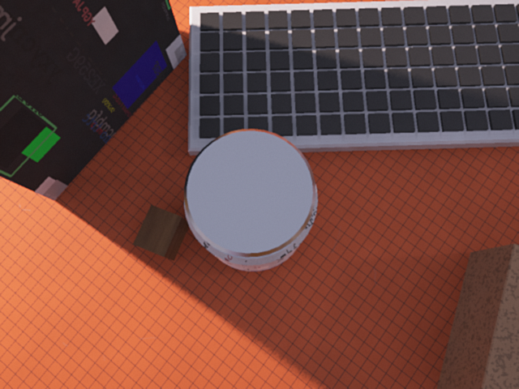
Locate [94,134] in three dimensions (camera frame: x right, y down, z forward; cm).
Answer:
(-12.6, -4.6, 32.3)

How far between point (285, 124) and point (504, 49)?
0.190 metres

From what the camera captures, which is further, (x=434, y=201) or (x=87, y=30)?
(x=434, y=201)

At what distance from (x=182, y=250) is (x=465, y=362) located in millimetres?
211

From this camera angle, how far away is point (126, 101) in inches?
13.02

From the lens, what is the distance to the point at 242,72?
0.345 m

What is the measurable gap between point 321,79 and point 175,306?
210 mm

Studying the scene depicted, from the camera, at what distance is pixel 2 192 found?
1.107 ft

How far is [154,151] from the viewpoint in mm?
344

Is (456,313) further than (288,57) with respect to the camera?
No

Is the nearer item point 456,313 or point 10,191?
point 456,313

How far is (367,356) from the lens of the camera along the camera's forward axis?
30.7 cm

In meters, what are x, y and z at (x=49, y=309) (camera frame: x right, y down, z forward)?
(-0.157, 0.086, 0.317)

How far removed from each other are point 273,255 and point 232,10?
0.224m

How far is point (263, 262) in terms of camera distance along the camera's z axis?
0.814ft

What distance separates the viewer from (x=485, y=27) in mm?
349

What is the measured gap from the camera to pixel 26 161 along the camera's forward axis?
0.910ft
